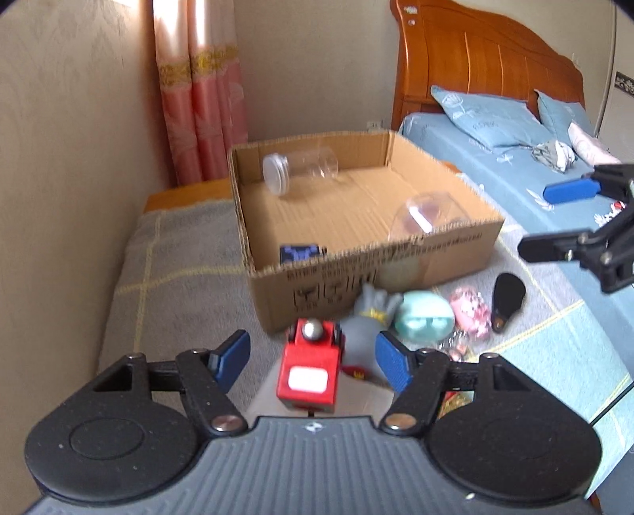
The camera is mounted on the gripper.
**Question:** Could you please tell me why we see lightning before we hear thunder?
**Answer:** Light travels much faster through air than sound does.

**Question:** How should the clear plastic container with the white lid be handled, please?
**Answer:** Grip it gently to avoid crushing it.

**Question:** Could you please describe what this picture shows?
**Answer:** A black gripper with blue-tipped fingers is in front of a red toy and other small items beside an open cardboard box, with a bed in the background.

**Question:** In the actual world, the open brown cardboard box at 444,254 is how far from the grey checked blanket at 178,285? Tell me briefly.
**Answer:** Close to 26.0 cm.

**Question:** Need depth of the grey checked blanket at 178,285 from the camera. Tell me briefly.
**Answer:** Approximately 28.1 cm.

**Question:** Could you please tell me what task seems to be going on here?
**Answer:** The gripper seems to be sorting small items into or out of a cardboard box.

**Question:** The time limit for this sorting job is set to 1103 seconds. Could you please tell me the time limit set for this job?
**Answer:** 1103 seconds

